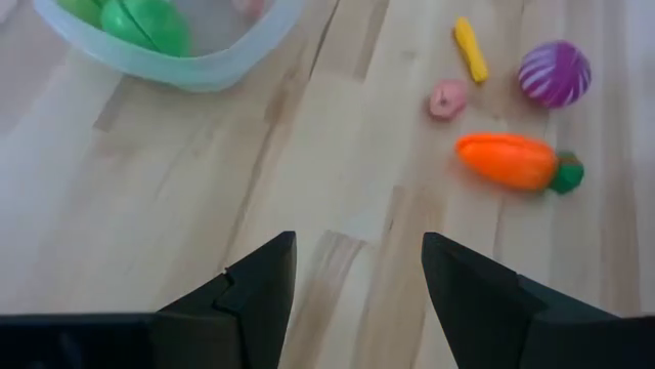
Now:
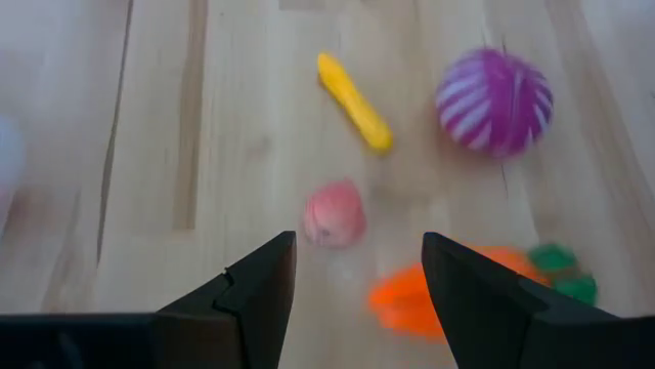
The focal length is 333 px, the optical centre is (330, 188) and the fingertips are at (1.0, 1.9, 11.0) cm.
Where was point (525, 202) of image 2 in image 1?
[555, 134]
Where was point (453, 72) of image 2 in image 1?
[535, 49]
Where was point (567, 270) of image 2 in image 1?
[570, 159]
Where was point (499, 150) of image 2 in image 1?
[548, 100]
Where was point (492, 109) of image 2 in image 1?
[553, 72]
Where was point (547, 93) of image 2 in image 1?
[589, 73]
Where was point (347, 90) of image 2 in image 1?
[469, 39]
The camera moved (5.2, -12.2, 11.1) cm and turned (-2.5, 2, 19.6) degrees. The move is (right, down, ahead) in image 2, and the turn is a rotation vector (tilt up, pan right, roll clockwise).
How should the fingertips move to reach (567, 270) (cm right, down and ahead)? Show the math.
Same point in image 1: (570, 159)
Lens distortion: small
Without the rotation = (570, 159) rotated by (2.5, -2, -19.6) degrees = (530, 69)
Disparity in y = 69 - 270 = -201 px
Pixels from centre = 69 - 188 = -119 px
Depth = (focal length · move down - pixels from centre · move ahead) / disparity = (333 · (-12.2) - (-119) · 11.1) / (-201) = (-4062.6 - (-1320.9)) / (-201) = -2741.7 / (-201) = 13.6 cm
Right of the camera = (x - centre x) · depth / focal length = (567 - 330) · 13.6 / 333 = 9.7 cm
Down from the camera = (y - centre y) · depth / focal length = (270 - 188) · 13.6 / 333 = 3.3 cm
From the fingertips = (right, down, depth) - fingertips = (9.7, 3.3, 13.6) - (1.0, 1.9, 11.0) = (8.7, 1.4, 2.6) cm
Would closing now pinch that exact spot? no
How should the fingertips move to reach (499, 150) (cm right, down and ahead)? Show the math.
Same point in image 1: (548, 100)
Lens distortion: small
Without the rotation = (548, 100) rotated by (2.5, -2, -19.6) degrees = (491, 20)
Disparity in y = 20 - 150 = -130 px
Pixels from centre = 20 - 188 = -168 px
Depth = (focal length · move down - pixels from centre · move ahead) / disparity = (333 · (-12.2) - (-168) · 11.1) / (-130) = (-4062.6 - (-1864.8)) / (-130) = -2197.8 / (-130) = 16.9 cm
Right of the camera = (x - centre x) · depth / focal length = (499 - 330) · 16.9 / 333 = 8.6 cm
Down from the camera = (y - centre y) · depth / focal length = (150 - 188) · 16.9 / 333 = -1.9 cm
From the fingertips = (right, down, depth) - fingertips = (8.6, -1.9, 16.9) - (1.0, 1.9, 11.0) = (7.6, -3.8, 5.9) cm
Would closing now pinch that exact spot? no
